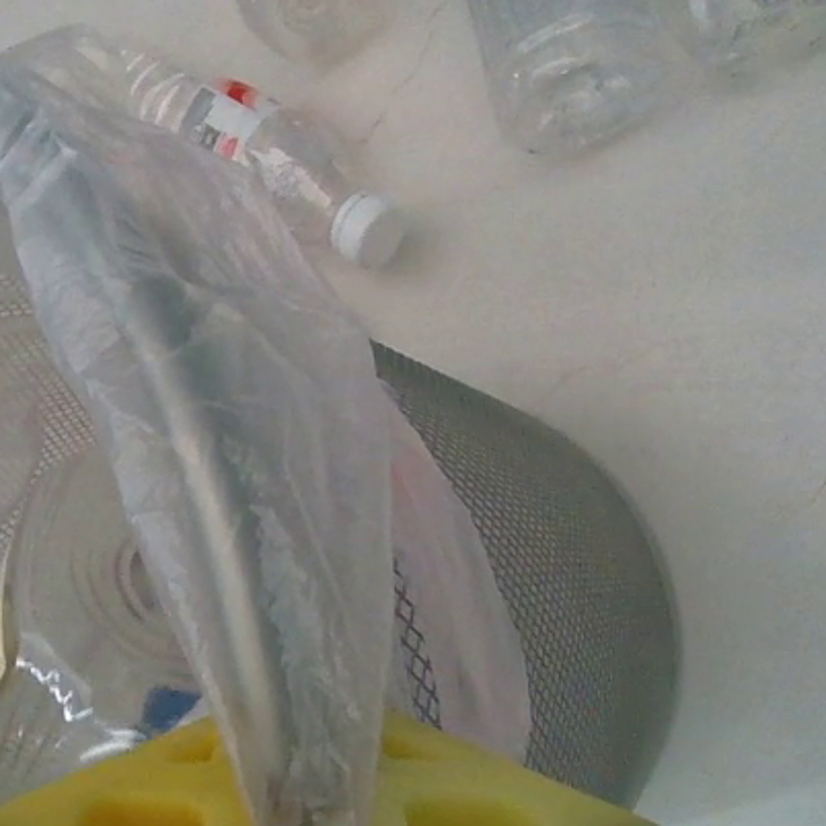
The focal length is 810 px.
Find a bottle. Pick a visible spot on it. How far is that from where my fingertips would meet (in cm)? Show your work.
Where the fingertips would meet: pixel (309, 749), depth ≈ 9.4 cm
Bottle: pixel (578, 54), depth ≈ 29.5 cm
Forward = object depth - fingertip depth = 29.5 - 9.4 = 20.1 cm
Right of the fingertips ≈ 10.2 cm
Down from the fingertips ≈ -18.3 cm
Straight-line distance = √(forward² + right² + down²) = √(20.1² + 10.2² + (-18.3)²) = 29.0 cm
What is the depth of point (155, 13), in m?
0.504
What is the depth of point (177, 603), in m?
0.075
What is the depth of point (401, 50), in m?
0.398
